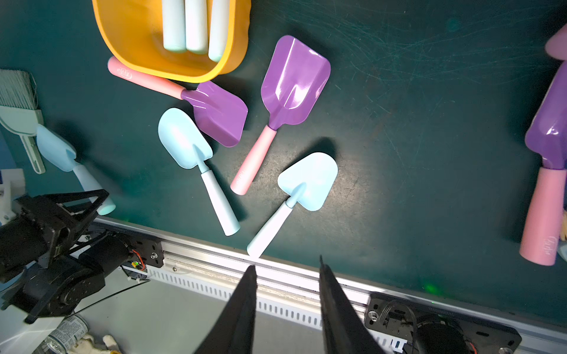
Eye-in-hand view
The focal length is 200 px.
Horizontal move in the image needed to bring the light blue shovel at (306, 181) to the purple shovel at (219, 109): left.
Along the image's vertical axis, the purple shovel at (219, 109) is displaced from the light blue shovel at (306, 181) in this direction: up.
